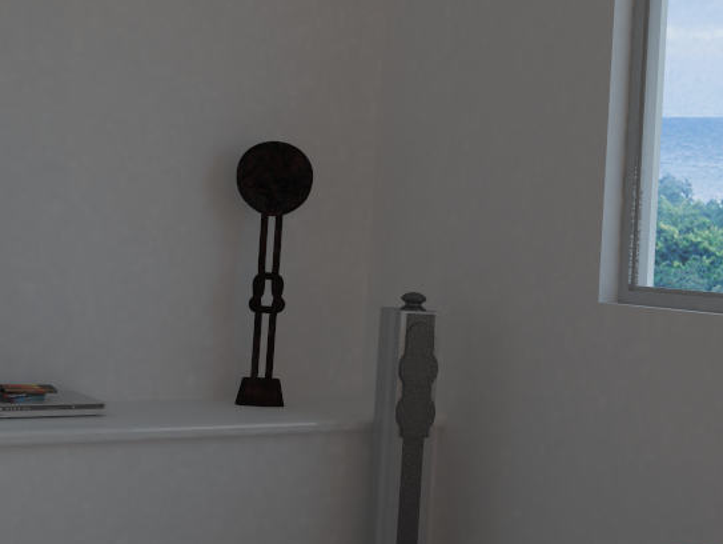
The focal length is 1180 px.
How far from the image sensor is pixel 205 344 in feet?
16.9

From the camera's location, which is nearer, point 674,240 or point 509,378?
point 674,240

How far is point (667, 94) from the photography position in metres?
4.32

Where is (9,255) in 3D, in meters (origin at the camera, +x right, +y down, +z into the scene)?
(-1.38, -0.07, 4.65)

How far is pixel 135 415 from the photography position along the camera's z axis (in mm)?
4581

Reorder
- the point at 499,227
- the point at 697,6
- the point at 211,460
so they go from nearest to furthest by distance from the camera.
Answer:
the point at 697,6, the point at 211,460, the point at 499,227

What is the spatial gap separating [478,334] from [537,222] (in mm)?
568

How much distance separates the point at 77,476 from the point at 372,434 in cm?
127

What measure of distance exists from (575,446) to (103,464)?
1740 mm

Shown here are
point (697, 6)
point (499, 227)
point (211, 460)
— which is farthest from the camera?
point (499, 227)

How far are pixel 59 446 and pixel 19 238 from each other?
0.93 m

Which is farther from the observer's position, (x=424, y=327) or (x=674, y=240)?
(x=424, y=327)

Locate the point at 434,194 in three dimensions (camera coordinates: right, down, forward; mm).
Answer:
(325, -347, 5232)

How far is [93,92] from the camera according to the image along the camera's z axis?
4806mm

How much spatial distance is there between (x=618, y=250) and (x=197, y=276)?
1810 millimetres

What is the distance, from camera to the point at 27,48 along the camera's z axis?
4640 millimetres

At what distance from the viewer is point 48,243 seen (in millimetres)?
4737

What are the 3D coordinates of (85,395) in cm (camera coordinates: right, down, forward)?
(-108, 48, 467)

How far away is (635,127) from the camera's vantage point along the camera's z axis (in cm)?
440

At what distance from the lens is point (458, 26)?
5136 millimetres

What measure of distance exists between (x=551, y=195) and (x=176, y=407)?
5.72ft

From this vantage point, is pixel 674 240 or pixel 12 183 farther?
pixel 12 183

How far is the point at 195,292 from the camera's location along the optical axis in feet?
16.8
